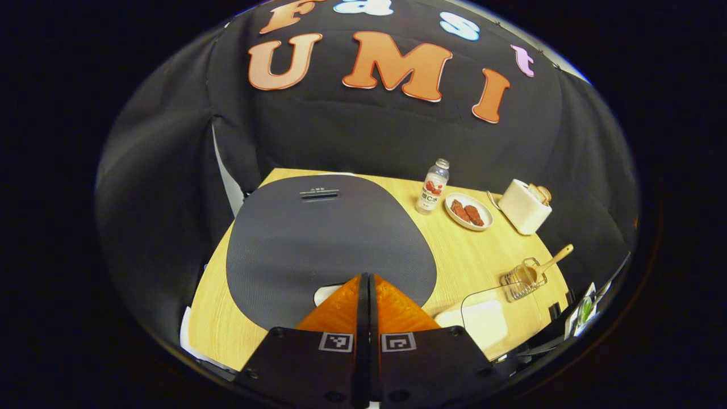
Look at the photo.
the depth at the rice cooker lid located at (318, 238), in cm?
17.3 cm

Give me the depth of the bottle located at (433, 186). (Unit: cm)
46.9 cm

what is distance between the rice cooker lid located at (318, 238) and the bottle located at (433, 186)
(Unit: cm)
38.9 cm

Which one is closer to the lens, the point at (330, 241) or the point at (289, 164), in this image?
The point at (330, 241)

